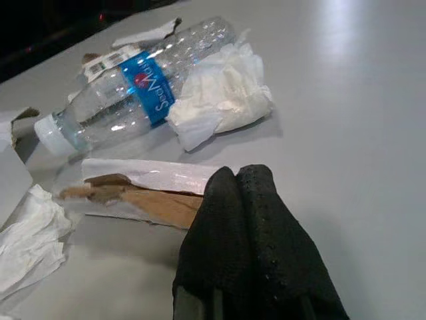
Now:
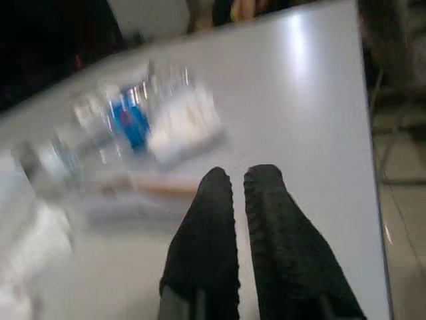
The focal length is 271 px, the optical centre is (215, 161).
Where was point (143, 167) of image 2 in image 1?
[163, 147]
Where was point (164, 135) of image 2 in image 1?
[191, 108]
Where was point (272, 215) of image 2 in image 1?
on the gripper
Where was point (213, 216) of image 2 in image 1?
on the gripper
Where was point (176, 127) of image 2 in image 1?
[207, 98]
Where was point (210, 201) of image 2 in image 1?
on the gripper
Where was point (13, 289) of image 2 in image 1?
out of view
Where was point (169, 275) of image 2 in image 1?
on the gripper
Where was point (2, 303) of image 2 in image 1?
out of view
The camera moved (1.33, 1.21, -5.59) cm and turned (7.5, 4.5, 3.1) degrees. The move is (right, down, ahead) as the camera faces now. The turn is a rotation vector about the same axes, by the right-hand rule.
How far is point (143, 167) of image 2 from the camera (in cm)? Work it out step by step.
Same point in image 1: (163, 147)
Lens distortion: small
With the camera's turn undone = (163, 147) rotated by (-7.5, -4.5, -3.1) degrees = (141, 186)
Disparity in y = 186 − 167 = 19 px
Pixels from centre = 186 − 161 = 25 px
Depth = (focal length × move down − pixels from centre × move ahead) ÷ disparity = (271 × 1.21 − 25 × (-5.59)) ÷ 19 = (327.91 − (-139.75)) ÷ 19 = 467.66 ÷ 19 = 24.6 cm
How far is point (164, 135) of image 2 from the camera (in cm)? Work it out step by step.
Same point in image 1: (191, 108)
Lens distortion: small
With the camera's turn undone = (191, 108) rotated by (-7.5, -4.5, -3.1) degrees = (168, 146)
Disparity in y = 146 − 135 = 11 px
Pixels from centre = 146 − 161 = -15 px
Depth = (focal length × move down − pixels from centre × move ahead) ÷ disparity = (271 × 1.21 − (-15) × (-5.59)) ÷ 11 = (327.91 − 83.85) ÷ 11 = 244.06 ÷ 11 = 22.2 cm
